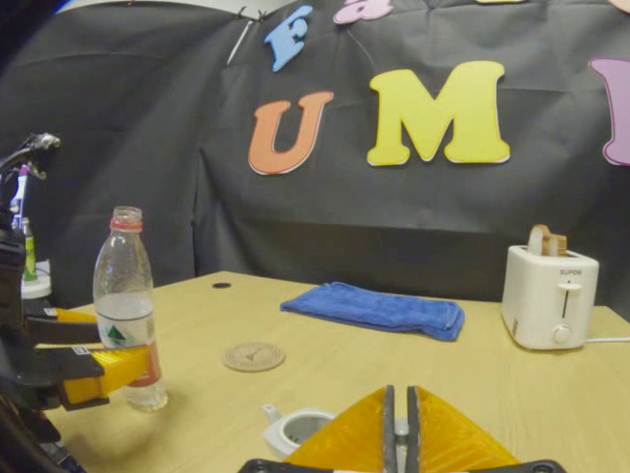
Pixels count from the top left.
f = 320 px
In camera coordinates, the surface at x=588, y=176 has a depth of 0.410m.
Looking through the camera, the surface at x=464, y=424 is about 0.085m away.
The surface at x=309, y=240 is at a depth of 0.837m.
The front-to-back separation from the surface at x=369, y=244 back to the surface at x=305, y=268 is 0.117m.
